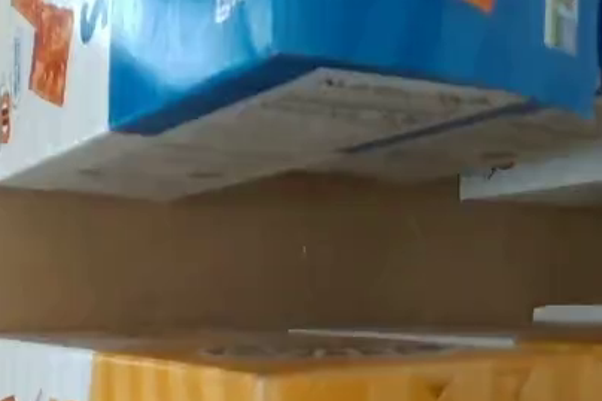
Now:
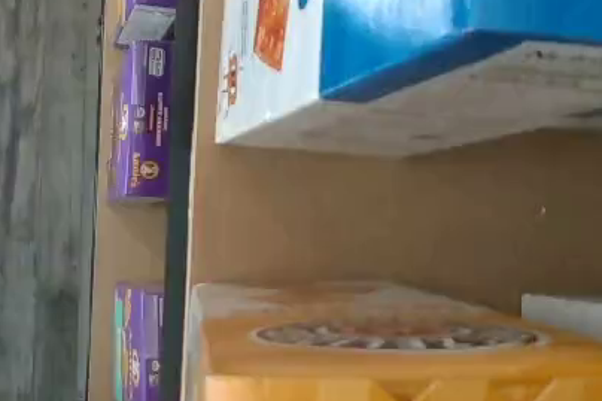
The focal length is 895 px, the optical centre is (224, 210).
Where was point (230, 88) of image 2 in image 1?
[1, 127]
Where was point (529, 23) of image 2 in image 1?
[327, 48]
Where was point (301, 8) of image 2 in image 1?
[85, 41]
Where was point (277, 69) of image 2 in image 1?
[59, 103]
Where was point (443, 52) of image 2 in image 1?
[240, 79]
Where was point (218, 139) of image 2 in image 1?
out of view
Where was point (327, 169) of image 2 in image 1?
[101, 212]
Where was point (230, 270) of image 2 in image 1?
[1, 319]
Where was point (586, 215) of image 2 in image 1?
[342, 253]
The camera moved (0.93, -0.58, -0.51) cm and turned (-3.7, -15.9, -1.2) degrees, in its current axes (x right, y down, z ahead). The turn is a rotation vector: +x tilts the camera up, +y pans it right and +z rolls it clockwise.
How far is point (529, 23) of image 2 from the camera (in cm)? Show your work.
In image 1: (327, 48)
Lens distortion: small
Corrected for the turn = (327, 48) rotated by (3.7, 15.9, 1.2) degrees = (602, -22)
Shift in x = 602 - 529 = 73 px
Pixels from centre = 602 - 224 = 378 px
Depth = (focal length * move right - pixels from centre * move ahead) / shift = (895 * 0.93 - 378 * (-0.51)) / 73 = (832.35 - (-192.78)) / 73 = 1025.13 / 73 = 14.0 cm
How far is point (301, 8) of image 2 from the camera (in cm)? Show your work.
In image 1: (85, 41)
Lens distortion: small
Corrected for the turn = (85, 41) rotated by (3.7, 15.9, 1.2) degrees = (339, -20)
Shift in x = 339 - 301 = 38 px
Pixels from centre = 339 - 224 = 115 px
Depth = (focal length * move right - pixels from centre * move ahead) / shift = (895 * 0.93 - 115 * (-0.51)) / 38 = (832.35 - (-58.65)) / 38 = 891 / 38 = 23.4 cm
